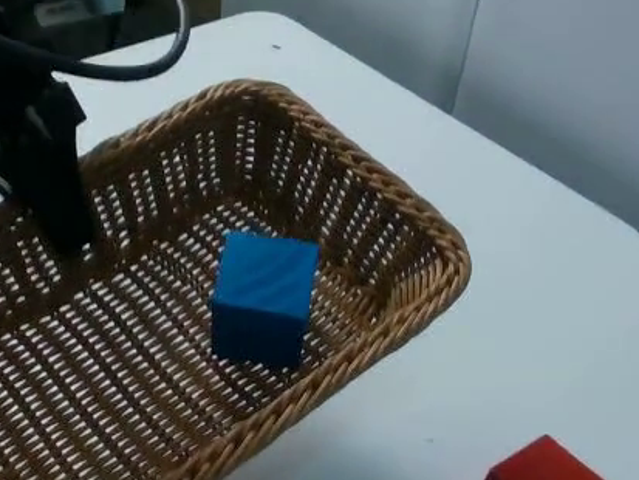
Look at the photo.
width of the blue cube seen at 262,298 in scene (centimetres): 4.7
